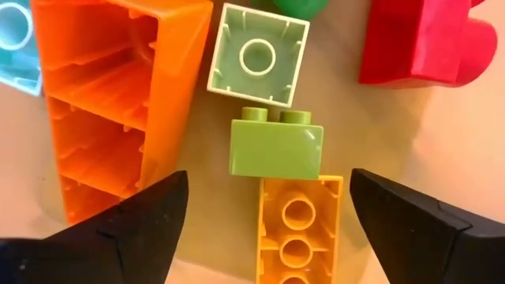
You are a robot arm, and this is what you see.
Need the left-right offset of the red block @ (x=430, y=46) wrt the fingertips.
Right 5.1 centimetres.
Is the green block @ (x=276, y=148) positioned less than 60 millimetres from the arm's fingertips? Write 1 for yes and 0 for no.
1
